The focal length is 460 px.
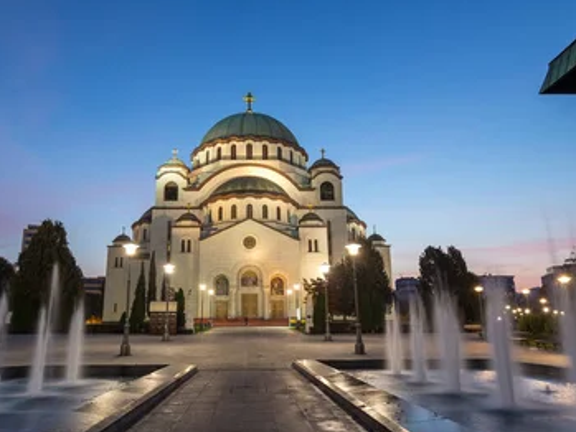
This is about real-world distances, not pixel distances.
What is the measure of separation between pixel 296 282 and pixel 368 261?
7.92 meters

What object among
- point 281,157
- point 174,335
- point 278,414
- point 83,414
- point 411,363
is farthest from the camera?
point 281,157

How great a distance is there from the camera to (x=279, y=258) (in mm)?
46808

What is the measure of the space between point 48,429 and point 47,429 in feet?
0.13

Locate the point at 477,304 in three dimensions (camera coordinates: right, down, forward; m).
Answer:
(19.46, 9.23, 48.88)

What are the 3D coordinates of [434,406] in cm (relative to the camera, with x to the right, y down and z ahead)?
(227, 298, 726)

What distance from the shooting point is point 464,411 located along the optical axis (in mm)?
6865

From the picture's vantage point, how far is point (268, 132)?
58.5 m

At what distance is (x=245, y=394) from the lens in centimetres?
808

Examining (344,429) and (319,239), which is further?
(319,239)

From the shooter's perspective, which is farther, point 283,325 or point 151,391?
point 283,325

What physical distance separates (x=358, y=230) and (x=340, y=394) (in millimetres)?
55917

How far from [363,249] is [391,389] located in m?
36.1

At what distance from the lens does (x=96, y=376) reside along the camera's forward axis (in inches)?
427

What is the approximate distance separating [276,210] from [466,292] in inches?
847

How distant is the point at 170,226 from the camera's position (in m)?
50.3

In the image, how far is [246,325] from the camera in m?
42.5

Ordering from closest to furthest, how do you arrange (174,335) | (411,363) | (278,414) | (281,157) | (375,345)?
(278,414) < (411,363) < (375,345) < (174,335) < (281,157)

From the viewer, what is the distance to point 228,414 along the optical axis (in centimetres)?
642

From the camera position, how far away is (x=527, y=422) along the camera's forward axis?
239 inches

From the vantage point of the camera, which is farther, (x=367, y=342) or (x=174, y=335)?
(x=174, y=335)

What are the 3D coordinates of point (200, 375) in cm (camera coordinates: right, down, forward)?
(-214, 387, 1090)

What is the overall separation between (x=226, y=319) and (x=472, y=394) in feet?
126
